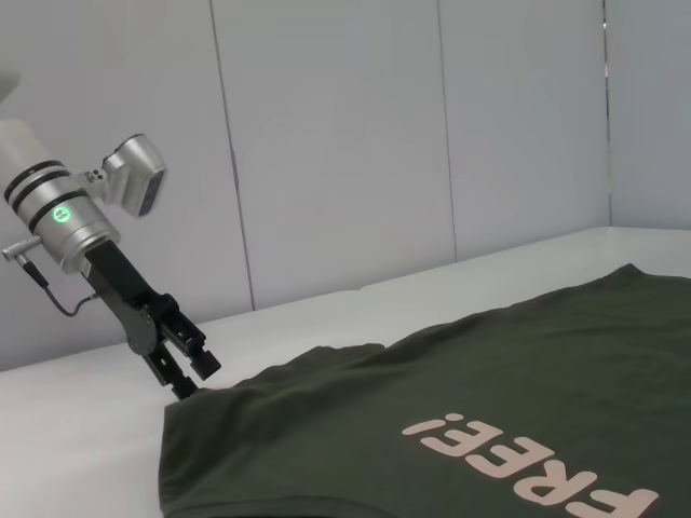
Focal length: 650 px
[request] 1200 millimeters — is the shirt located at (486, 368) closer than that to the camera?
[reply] Yes.
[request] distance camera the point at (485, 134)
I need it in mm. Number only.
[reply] 1159
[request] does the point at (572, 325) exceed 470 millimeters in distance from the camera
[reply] Yes.
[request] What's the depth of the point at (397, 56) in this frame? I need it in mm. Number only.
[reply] 1054
